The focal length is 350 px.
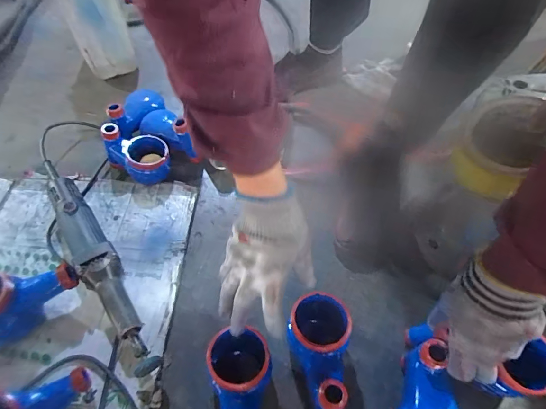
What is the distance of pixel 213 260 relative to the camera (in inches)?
23.36

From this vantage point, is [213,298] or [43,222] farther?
[43,222]

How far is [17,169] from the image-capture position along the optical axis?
690 mm

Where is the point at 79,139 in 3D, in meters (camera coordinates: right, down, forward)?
(-0.432, -0.144, 0.751)

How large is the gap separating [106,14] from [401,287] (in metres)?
0.795

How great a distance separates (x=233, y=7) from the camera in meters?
0.242

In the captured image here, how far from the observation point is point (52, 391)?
0.432 metres

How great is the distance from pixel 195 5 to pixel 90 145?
65.7cm

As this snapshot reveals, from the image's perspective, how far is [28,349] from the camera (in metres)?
0.495

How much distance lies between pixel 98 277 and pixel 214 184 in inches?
10.74

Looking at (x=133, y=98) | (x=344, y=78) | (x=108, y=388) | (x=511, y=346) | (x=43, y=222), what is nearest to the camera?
(x=511, y=346)

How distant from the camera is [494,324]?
349 mm

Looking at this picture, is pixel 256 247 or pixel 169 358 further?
pixel 169 358

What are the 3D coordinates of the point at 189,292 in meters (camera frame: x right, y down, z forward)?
(-0.137, 0.145, 0.561)

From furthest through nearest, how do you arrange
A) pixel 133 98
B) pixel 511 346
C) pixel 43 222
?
pixel 133 98 → pixel 43 222 → pixel 511 346

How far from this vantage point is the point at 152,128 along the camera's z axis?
70.2 cm

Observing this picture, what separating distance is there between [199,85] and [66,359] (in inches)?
17.87

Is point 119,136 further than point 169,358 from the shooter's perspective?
Yes

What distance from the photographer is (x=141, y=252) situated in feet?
1.918

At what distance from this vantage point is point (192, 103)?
280mm

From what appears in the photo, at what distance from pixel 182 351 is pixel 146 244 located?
0.192m

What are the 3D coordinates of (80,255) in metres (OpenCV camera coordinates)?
(-0.292, 0.078, 0.512)

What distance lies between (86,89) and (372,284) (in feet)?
2.503
